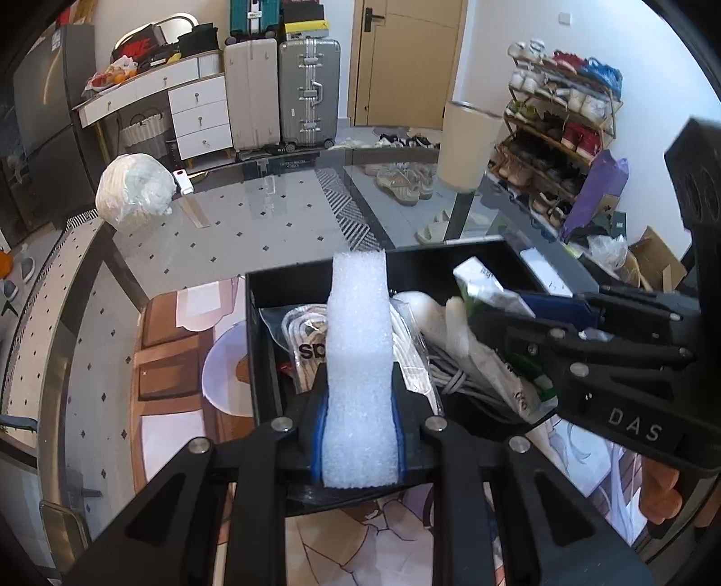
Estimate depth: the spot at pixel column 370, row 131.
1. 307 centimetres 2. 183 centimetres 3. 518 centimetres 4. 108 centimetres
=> 2.
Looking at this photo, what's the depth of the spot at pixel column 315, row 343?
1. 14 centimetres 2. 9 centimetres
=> 1.
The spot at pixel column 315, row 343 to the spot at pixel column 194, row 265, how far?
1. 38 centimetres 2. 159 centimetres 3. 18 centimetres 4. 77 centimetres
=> 3.
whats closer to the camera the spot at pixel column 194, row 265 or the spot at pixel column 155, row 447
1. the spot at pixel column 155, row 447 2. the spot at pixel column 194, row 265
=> 1.
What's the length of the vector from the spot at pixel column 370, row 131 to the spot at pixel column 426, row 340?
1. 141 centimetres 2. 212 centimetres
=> 2.
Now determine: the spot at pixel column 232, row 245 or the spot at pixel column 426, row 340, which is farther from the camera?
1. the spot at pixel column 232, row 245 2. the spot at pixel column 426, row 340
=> 1.
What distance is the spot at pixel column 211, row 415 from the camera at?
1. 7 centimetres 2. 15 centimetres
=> 2.
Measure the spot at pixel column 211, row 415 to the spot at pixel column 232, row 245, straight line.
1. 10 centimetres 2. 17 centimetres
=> 2.
